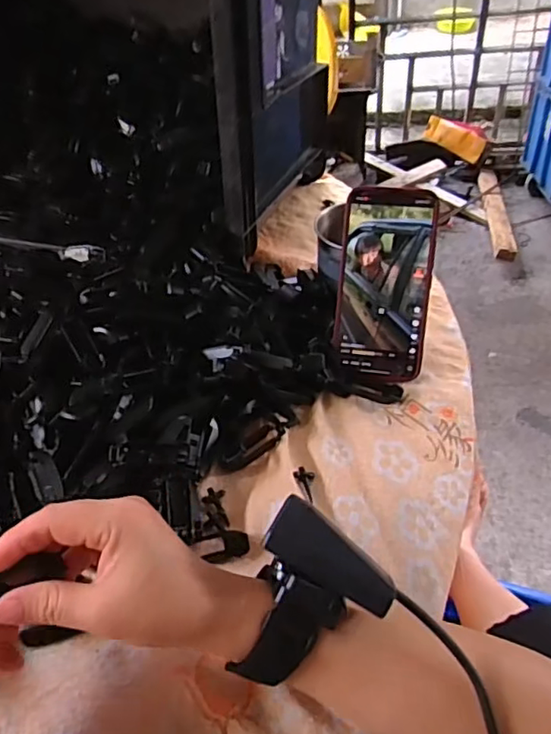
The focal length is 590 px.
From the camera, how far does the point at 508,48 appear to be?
2429 millimetres

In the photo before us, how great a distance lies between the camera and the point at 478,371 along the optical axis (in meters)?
1.72

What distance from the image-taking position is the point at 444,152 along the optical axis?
2616 millimetres

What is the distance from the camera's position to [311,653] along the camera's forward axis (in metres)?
0.30

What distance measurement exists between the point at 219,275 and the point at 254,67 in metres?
0.18

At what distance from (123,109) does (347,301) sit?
43.0cm

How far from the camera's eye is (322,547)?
0.983 ft

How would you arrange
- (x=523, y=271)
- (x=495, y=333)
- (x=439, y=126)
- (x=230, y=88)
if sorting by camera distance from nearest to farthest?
(x=230, y=88) < (x=495, y=333) < (x=523, y=271) < (x=439, y=126)

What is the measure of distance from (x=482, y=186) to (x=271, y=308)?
7.396 ft

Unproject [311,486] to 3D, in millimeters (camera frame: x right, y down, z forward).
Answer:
(27, 91, 445)

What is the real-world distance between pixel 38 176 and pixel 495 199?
2.07 metres

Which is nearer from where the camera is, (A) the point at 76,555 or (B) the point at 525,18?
(A) the point at 76,555

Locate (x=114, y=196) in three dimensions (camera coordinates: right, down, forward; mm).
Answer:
(-183, -196, 672)

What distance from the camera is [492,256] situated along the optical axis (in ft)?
6.96

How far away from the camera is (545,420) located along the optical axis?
5.159ft

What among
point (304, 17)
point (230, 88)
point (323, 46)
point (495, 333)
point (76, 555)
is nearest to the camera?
point (76, 555)

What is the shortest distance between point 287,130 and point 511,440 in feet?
3.78

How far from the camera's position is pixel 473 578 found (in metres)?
0.77

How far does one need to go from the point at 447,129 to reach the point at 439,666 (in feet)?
8.72

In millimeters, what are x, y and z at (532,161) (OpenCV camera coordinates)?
(981, -786, 2245)

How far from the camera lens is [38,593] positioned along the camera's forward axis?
0.29 metres

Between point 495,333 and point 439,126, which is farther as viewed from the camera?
point 439,126

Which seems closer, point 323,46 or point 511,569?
point 511,569
